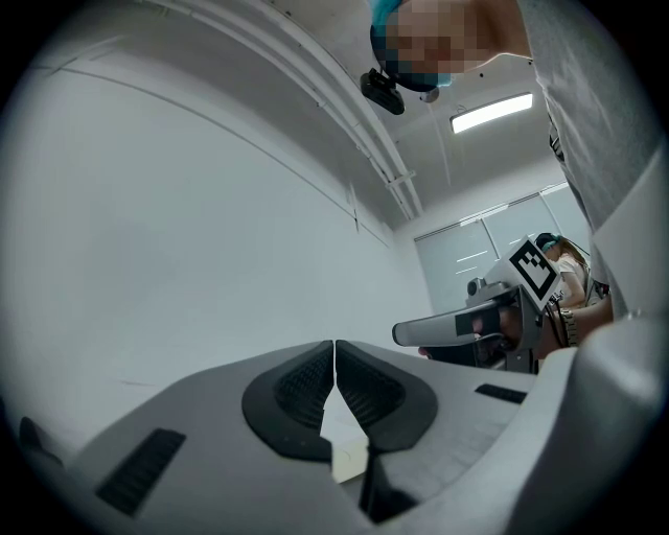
What's the depth of the point at column 332, row 268 in this frame, in centimetres? Answer in JSON.
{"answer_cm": 96.5}
What's the depth of the point at column 429, row 340 in this frame, in centimetres? Answer in JSON.
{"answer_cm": 13.4}
What's the depth of the point at column 445, row 249 in this frame, in centimetres? Answer in JSON.
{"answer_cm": 201.7}
What's the depth of the point at column 421, row 210 in this frame, in centimetres? Answer in JSON.
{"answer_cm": 226.0}
What's the depth of the point at column 408, row 176 in this frame, in centimetres? Answer in JSON.
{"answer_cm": 156.9}
